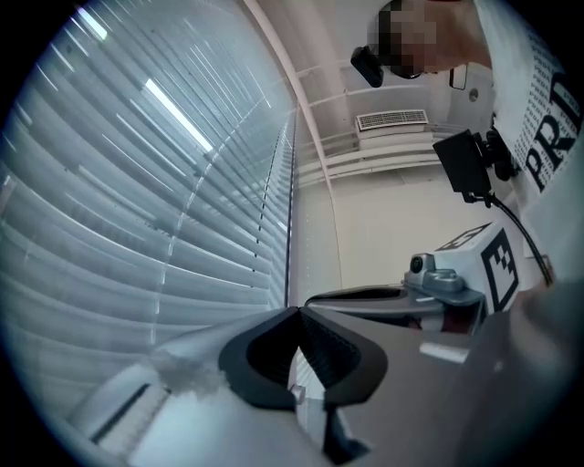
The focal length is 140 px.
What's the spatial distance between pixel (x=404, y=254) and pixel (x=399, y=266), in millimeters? 168
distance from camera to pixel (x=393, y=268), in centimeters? 131.5
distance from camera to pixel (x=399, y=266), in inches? 51.1
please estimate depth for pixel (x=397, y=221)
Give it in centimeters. 149.4
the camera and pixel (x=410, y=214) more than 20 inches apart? yes
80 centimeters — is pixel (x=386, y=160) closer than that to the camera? no
